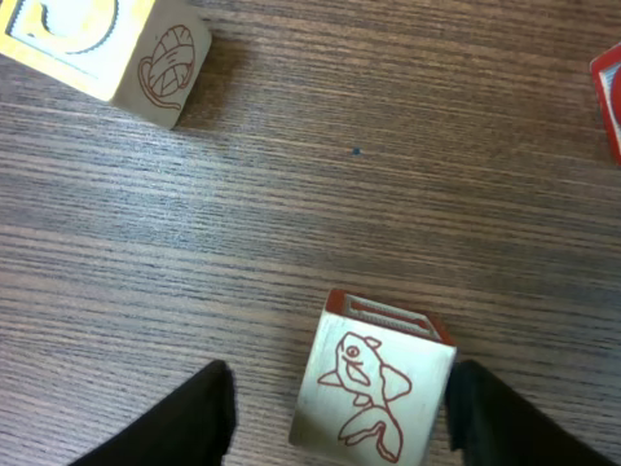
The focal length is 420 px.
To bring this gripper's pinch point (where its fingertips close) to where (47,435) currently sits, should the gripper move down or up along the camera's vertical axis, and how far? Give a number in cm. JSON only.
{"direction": "down", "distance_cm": 2.7}

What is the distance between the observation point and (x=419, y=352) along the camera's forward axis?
3.51 inches

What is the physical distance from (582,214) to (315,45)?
3.55 inches

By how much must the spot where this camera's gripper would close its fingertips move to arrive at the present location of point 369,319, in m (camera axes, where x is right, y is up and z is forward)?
(0.006, 0.014, 0.000)

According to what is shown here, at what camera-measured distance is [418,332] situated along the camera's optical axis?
97 millimetres

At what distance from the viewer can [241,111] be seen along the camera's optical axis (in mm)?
124

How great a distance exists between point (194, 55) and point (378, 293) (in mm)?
83

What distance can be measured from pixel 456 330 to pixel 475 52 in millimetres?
79

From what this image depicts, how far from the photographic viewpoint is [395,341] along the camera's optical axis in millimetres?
89

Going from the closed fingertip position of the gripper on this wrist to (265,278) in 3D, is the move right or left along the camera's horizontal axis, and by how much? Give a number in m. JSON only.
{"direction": "left", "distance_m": 0.020}

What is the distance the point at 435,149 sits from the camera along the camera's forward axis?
0.384 feet

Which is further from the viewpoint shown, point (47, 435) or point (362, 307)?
point (47, 435)

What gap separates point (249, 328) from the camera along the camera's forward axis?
125 mm

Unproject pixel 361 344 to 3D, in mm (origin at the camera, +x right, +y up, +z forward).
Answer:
(11, -24, 90)

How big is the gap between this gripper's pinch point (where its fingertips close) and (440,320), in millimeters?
38

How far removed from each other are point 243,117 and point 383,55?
4.4cm

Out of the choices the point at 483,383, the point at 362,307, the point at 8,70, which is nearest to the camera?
the point at 483,383

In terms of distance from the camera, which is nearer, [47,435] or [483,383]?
[483,383]

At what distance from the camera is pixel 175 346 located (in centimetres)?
12.8

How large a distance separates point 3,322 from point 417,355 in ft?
0.41

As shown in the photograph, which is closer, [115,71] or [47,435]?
[115,71]

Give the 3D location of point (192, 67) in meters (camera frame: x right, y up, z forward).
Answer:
(-0.032, 0.045, 0.117)

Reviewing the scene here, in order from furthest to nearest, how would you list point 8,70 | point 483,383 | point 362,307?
1. point 8,70
2. point 362,307
3. point 483,383

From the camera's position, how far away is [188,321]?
127mm

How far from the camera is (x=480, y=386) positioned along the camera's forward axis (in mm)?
77

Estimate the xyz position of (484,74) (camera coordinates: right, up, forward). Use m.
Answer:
(0.049, 0.045, 0.115)

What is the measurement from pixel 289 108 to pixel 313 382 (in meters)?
0.07
